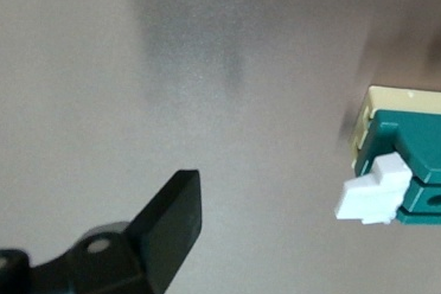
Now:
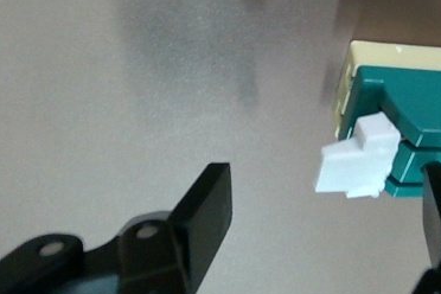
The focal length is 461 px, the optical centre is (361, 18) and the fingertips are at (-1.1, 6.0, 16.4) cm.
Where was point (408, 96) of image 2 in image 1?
[418, 138]
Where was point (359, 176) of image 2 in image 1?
[375, 206]
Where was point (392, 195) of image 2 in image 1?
[402, 222]
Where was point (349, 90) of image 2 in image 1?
[366, 129]
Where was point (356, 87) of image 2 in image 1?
[373, 127]
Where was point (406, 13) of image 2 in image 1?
[418, 63]
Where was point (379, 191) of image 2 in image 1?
[391, 218]
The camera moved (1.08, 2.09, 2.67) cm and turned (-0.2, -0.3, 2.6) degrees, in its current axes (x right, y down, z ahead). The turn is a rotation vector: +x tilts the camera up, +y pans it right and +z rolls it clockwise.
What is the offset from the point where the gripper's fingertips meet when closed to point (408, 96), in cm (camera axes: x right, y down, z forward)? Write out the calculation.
Match in image 1: (418, 138)
Lens distortion: small
With the camera's turn undone = (418, 138) rotated by (0.2, 0.3, -2.6) degrees = (426, 134)
Disparity in y = 134 - 96 = 38 px
Pixels from centre = 134 - 18 = 116 px
Depth = (focal length · move down - pixels from centre · move ahead) / disparity = (461 · 2.09 - 116 · 2.67) / 38 = (963.49 - 309.72) / 38 = 653.77 / 38 = 17.2 cm
Right of the camera = (x - centre x) · depth / focal length = (408 - 361) · 17.2 / 461 = 1.8 cm
Down from the camera = (y - centre y) · depth / focal length = (96 - 18) · 17.2 / 461 = 2.9 cm
From the fingertips = (right, down, depth) - fingertips = (1.8, 2.9, 17.2) - (-1.1, 6.0, 16.4) = (2.9, -3.1, 0.8) cm
Between the fingers? no
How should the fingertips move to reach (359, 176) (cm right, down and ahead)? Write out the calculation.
Match in image 1: (375, 206)
Lens distortion: small
With the camera's turn undone = (375, 206) rotated by (0.2, 0.3, -2.6) degrees = (386, 203)
Disparity in x = 386 - 359 = 27 px
Pixels from centre = 386 - 361 = 25 px
Depth = (focal length · move right - pixels from centre · move ahead) / disparity = (461 · 1.08 - 25 · 2.67) / 27 = (497.88 - 66.75) / 27 = 431.13 / 27 = 16.0 cm
Right of the camera = (x - centre x) · depth / focal length = (359 - 361) · 16.0 / 461 = -0.1 cm
Down from the camera = (y - centre y) · depth / focal length = (176 - 18) · 16.0 / 461 = 5.5 cm
From the fingertips = (right, down, depth) - fingertips = (-0.1, 5.5, 16.0) - (-1.1, 6.0, 16.4) = (1.0, -0.5, -0.4) cm
Between the fingers? yes
